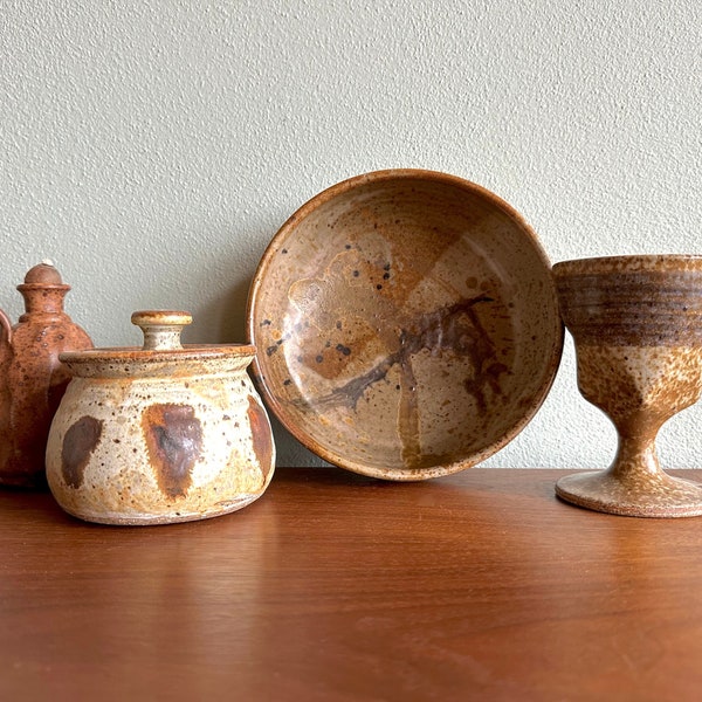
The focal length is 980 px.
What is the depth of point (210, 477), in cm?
45.5
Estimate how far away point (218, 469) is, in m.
0.457
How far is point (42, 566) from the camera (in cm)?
41.6
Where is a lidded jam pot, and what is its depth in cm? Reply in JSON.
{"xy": [159, 429], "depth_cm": 45.0}
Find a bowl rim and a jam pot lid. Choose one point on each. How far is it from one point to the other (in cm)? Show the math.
Bowl rim: pixel (328, 449), depth ≈ 52.3 cm
Jam pot lid: pixel (159, 352), depth ≈ 45.4 cm
Offset across the image ≈ 9.2 cm
Depth offset = 52.3 - 45.4 = 6.9 cm
Straight-line distance = √(offset across the image² + depth offset²) = √(9.2² + 6.9²) = 11.5 cm
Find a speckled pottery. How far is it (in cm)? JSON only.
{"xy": [405, 323], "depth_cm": 55.8}
